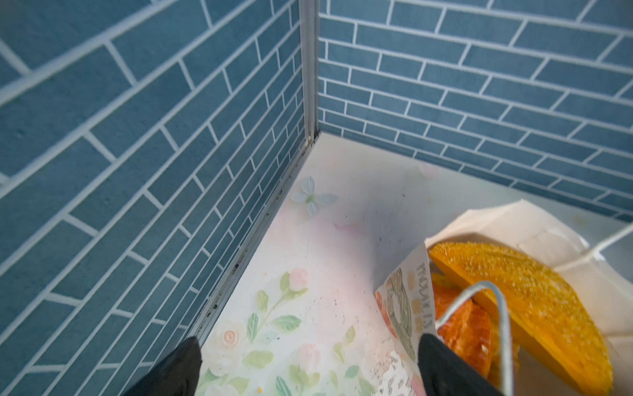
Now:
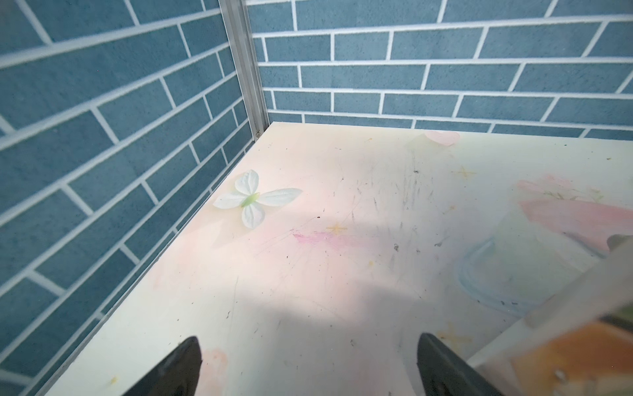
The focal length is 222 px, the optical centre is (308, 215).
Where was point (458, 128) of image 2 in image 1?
[441, 163]
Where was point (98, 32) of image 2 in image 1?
[256, 122]
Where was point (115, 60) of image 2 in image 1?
[259, 130]
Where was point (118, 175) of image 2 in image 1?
[252, 184]
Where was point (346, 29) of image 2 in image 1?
[381, 92]
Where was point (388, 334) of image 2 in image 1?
[368, 273]
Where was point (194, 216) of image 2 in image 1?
[282, 204]
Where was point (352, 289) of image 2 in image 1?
[357, 254]
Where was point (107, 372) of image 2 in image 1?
[262, 270]
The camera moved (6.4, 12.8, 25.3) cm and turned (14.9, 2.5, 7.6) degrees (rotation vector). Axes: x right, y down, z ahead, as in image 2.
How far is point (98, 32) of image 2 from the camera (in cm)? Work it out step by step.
Match in image 1: (256, 122)
Lens distortion: small, but non-square pixels can throw off triangulation
Depth by eye ≈ 21.6 cm
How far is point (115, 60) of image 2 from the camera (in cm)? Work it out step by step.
Match in image 1: (259, 130)
Lens distortion: small, but non-square pixels can throw off triangulation
Depth by eye ≈ 23.3 cm
